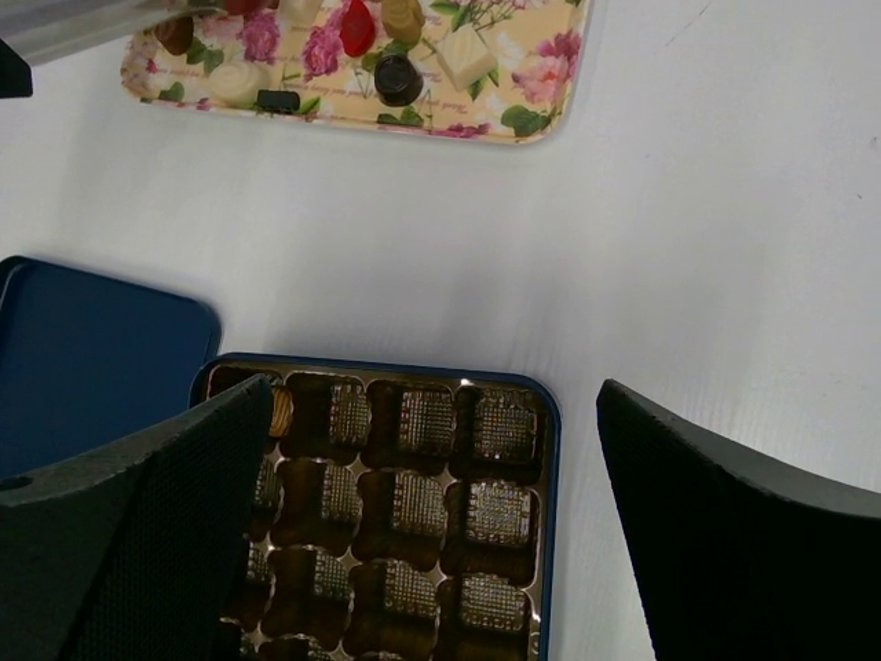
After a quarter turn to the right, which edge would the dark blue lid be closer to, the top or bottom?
top
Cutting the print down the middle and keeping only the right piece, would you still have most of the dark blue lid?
no
